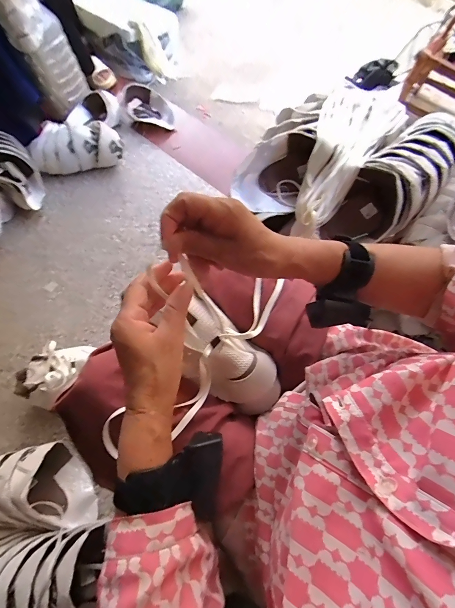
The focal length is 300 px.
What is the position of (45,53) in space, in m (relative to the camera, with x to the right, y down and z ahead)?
(-0.598, -0.825, 1.067)

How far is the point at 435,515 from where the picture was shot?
0.563 feet

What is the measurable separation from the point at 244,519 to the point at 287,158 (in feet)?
2.283

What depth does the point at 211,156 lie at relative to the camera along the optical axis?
1285 mm

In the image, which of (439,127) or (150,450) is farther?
(439,127)

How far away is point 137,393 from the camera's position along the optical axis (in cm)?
26.0

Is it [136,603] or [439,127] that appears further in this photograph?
[439,127]

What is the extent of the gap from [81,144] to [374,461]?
4.096 feet

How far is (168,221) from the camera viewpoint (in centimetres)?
28.1

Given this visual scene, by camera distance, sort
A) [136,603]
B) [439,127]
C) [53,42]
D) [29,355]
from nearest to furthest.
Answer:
[136,603] < [439,127] < [29,355] < [53,42]

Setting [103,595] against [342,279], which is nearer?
[103,595]

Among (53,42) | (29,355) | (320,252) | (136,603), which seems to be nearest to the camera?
(136,603)

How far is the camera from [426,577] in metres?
0.155

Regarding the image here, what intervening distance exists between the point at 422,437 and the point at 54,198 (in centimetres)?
122.7

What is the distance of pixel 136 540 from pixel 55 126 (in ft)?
4.104

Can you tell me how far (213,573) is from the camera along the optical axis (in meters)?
0.280

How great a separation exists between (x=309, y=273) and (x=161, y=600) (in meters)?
0.294

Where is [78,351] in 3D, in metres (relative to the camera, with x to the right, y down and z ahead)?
(-0.376, 0.122, 0.784)

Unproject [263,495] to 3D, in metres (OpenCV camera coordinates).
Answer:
(0.040, 0.210, 0.320)

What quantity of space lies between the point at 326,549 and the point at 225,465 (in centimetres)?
14.1

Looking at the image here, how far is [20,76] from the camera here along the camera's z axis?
1116 millimetres

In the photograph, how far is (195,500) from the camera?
26.9cm

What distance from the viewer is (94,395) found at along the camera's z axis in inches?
15.16
